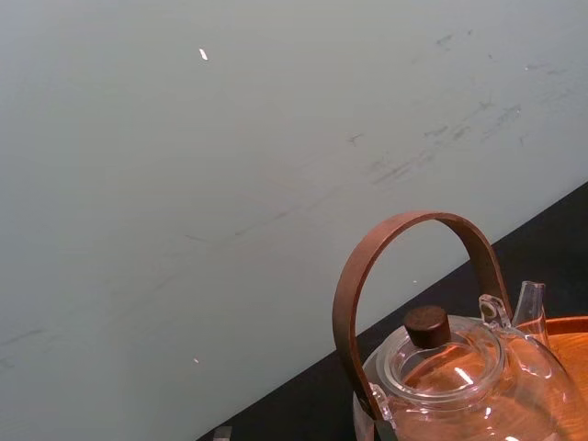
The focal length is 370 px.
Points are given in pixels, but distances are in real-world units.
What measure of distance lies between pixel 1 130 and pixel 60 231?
0.343ft

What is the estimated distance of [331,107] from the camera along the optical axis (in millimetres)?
403

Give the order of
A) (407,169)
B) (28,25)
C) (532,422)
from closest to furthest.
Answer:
(532,422), (28,25), (407,169)

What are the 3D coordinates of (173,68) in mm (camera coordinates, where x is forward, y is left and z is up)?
(356, 122, 150)

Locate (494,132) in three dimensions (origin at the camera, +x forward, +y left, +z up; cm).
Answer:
(46.8, -25.5, 11.4)

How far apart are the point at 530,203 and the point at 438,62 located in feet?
0.80

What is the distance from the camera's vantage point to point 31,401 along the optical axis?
0.39 metres

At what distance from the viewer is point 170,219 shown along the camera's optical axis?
38.5 centimetres

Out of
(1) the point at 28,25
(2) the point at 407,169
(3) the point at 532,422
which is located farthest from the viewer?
(2) the point at 407,169

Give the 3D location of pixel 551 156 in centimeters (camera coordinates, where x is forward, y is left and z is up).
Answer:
(50.8, -35.8, 9.0)

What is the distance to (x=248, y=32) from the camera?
364 mm

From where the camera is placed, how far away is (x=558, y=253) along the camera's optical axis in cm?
42.0

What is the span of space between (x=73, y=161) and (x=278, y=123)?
208 millimetres

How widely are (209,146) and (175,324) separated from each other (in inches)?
7.94

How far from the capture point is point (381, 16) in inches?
15.47

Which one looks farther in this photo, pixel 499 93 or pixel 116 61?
pixel 499 93

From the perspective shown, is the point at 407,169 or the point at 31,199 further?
the point at 407,169

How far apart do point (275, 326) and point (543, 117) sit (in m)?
0.45

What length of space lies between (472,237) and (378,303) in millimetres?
261

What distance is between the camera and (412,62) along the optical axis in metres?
0.42

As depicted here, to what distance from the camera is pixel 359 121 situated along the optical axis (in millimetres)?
415

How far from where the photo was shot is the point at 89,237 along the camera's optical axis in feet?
1.22
